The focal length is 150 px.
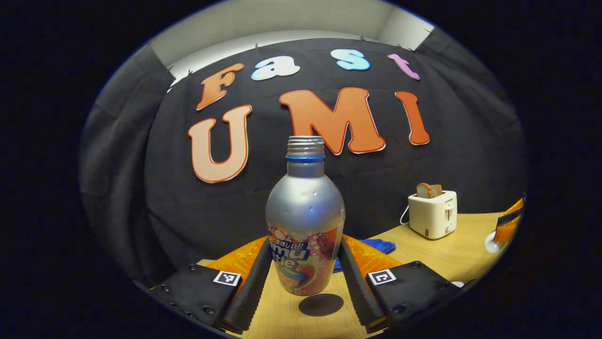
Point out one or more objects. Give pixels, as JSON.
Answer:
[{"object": "water bottle", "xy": [304, 221]}]

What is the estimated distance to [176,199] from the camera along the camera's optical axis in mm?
392

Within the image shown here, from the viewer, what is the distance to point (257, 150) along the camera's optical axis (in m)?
0.44

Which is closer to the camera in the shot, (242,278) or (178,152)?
(242,278)

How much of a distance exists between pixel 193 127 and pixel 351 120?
0.59 metres

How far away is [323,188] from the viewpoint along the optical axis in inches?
4.02

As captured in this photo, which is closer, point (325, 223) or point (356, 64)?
point (325, 223)

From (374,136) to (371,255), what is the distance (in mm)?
465

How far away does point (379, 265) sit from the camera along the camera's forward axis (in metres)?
0.07

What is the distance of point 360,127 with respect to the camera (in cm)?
45.6

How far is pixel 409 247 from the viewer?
28.2cm

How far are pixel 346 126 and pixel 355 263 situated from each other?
45.4 cm

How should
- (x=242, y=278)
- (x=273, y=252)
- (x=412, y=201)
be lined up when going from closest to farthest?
(x=242, y=278) → (x=273, y=252) → (x=412, y=201)

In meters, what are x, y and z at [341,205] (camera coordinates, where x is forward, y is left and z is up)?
(0.105, -0.030, -0.028)

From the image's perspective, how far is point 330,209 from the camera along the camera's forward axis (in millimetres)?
96

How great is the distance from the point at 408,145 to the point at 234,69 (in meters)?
0.85

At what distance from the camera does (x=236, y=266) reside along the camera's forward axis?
0.255 feet

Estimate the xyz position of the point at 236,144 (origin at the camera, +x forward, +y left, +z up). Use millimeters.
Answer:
(444, 207, 103)
